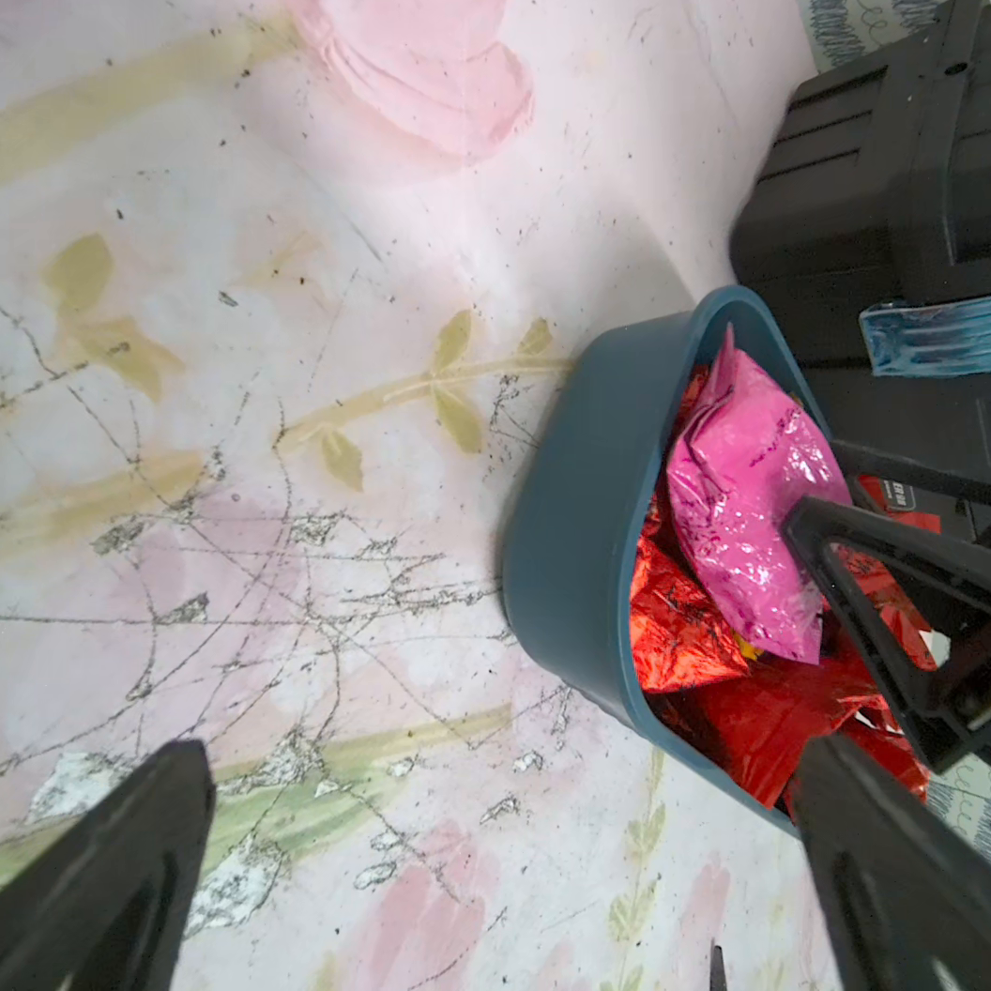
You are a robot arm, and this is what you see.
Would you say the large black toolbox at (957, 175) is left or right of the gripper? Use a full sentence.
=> In the photo, the large black toolbox at (957, 175) is found to the right of the gripper.
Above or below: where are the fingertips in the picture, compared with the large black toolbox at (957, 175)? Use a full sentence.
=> The fingertips appear below the large black toolbox at (957, 175) in the picture.
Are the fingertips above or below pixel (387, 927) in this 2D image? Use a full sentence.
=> In the 2D image, the fingertips are above pixel (387, 927).
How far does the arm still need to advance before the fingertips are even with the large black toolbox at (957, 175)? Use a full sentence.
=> The remaining forward travel before the fingers are even with the large black toolbox at (957, 175) is 0.250 m.
